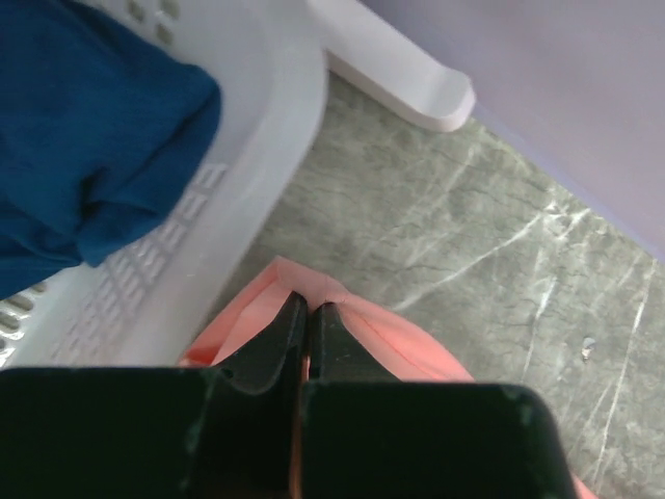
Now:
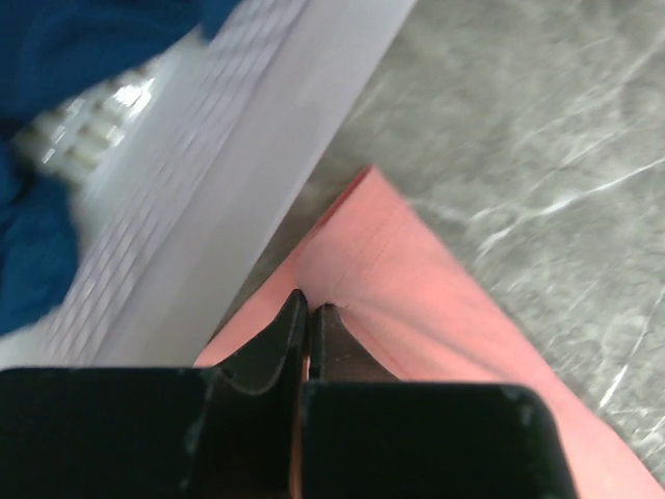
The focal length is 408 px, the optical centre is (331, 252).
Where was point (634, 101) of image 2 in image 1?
[461, 204]
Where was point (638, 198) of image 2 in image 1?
[485, 281]
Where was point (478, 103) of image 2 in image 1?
[319, 226]
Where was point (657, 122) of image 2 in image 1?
[485, 217]
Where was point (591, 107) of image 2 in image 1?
[424, 214]
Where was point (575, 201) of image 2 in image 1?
[426, 293]
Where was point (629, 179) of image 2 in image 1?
[472, 267]
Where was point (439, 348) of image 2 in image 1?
hidden
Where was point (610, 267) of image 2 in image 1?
[473, 344]
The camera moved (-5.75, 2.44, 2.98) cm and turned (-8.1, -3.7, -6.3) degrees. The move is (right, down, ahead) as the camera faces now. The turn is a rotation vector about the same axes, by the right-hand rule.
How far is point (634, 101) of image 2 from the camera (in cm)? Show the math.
In image 1: (461, 204)
Lens distortion: small
With the camera's turn undone = (461, 204) rotated by (8.1, 3.7, 6.3) degrees = (502, 159)
Parallax in x = 502 − 634 = -132 px
Pixels from centre = 502 − 331 = 171 px
Depth = (focal length × move right − pixels from centre × move ahead) / parallax = (408 × (-5.75) − 171 × 2.98) / (-132) = (-2346 − 509.58) / (-132) = -2855.58 / (-132) = 21.6 cm
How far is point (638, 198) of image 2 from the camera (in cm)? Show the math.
In image 1: (485, 281)
Lens distortion: small
With the camera's turn undone = (485, 281) rotated by (8.1, 3.7, 6.3) degrees = (514, 242)
Parallax in x = 514 − 638 = -124 px
Pixels from centre = 514 − 331 = 183 px
Depth = (focal length × move right − pixels from centre × move ahead) / parallax = (408 × (-5.75) − 183 × 2.98) / (-124) = (-2346 − 545.34) / (-124) = -2891.34 / (-124) = 23.3 cm
